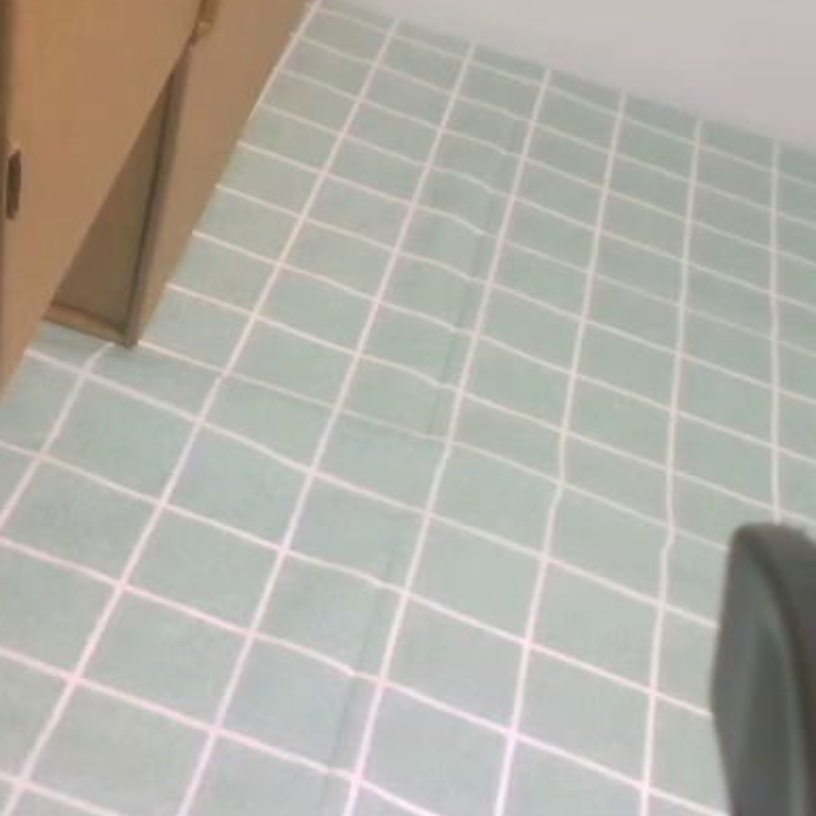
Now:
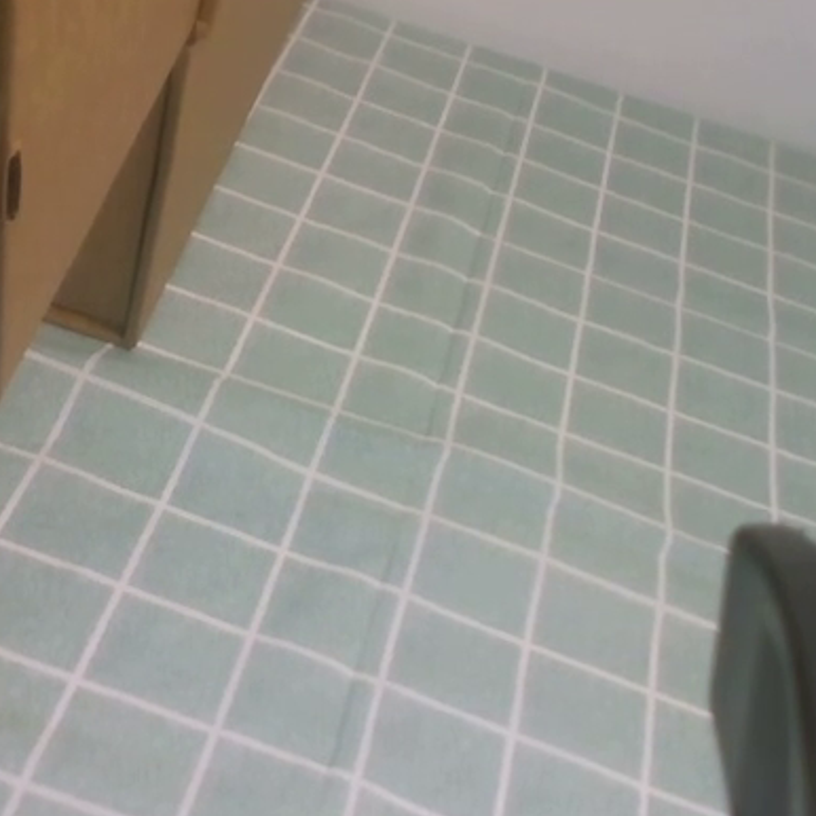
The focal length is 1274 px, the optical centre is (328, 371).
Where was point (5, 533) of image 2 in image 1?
[5, 531]
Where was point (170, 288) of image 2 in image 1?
[171, 287]
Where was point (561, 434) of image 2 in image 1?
[563, 433]
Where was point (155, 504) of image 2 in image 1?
[155, 502]
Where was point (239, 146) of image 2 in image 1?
[241, 146]
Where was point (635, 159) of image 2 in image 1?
[638, 159]
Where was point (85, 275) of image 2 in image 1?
[86, 274]
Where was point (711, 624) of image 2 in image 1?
[712, 623]
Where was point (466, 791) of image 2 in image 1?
[466, 791]
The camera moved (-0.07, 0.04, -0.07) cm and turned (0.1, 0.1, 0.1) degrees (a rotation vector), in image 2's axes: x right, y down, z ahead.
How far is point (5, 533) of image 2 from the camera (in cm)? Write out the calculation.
Match in image 1: (5, 531)
Lens distortion: small
Corrected for the turn = (5, 531) rotated by (-0.1, -0.1, -0.1) degrees = (3, 534)
Shift in x = 3 - 5 = -2 px, too small to triangulate
Estimated depth ≈ 44.3 cm
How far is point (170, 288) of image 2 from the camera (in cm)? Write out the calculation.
Match in image 1: (171, 287)
Lens distortion: small
Corrected for the turn = (171, 287) rotated by (-0.1, -0.1, -0.1) degrees = (169, 289)
Shift in x = 169 - 170 = -1 px, too small to triangulate
Estimated depth ≈ 55.5 cm
